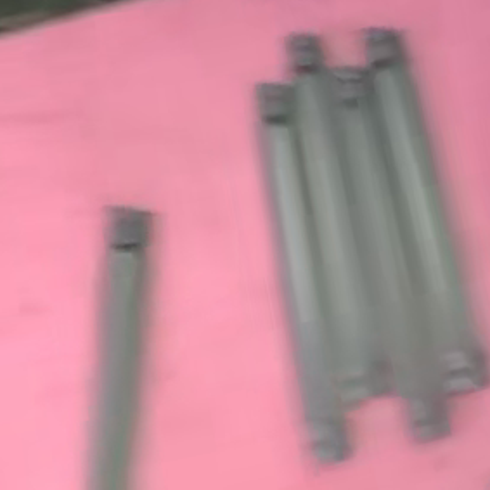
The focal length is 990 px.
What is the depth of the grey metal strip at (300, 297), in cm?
38.1
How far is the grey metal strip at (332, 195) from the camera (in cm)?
38.9
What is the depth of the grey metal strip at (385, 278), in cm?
38.3
